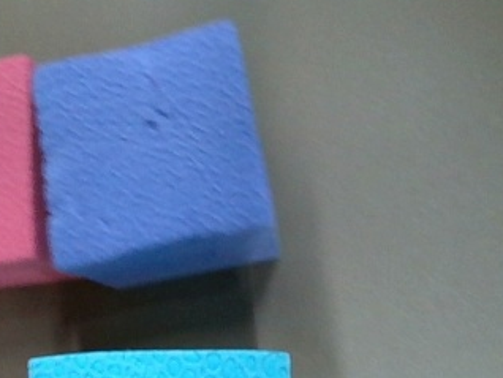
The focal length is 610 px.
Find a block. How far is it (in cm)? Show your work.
Position in the image: (152, 160)
Edges: (47, 180), (256, 138)
Apparent size = sqrt((256 - 47)**2 + (180 - 138)**2) = 213 px
Real size ~ 5.6 cm
Depth = focal length * real size / apparent size = 610 * 5.6 / 213 = 16.0 cm
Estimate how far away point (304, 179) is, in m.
0.213
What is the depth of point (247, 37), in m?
0.227
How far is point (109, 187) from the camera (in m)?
0.159
